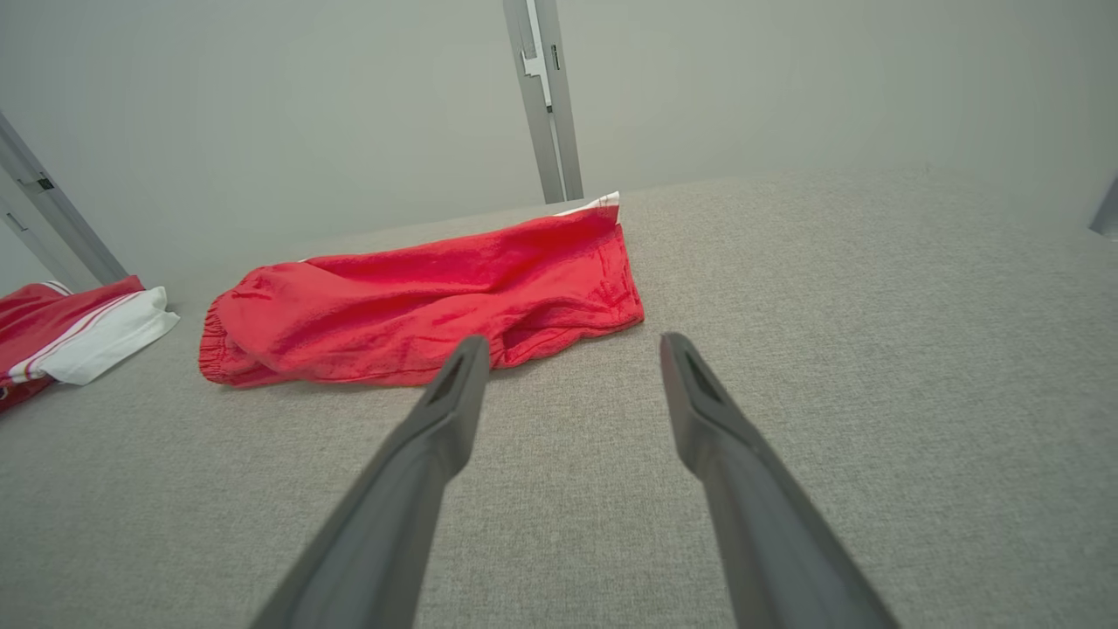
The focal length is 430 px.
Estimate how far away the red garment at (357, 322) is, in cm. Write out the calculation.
Actual span ≈ 31.2 cm
Edge pixels: (199, 355), (628, 267)
Span in the image = √((628 - 199)² + (355 - 267)²) = 438 px
Distance from the camera = focal length · actual span / span in the image = 430 · 31.2 / 438 = 30.6 cm
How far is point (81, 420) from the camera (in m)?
0.318
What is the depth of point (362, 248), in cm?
48.1
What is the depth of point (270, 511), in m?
0.229
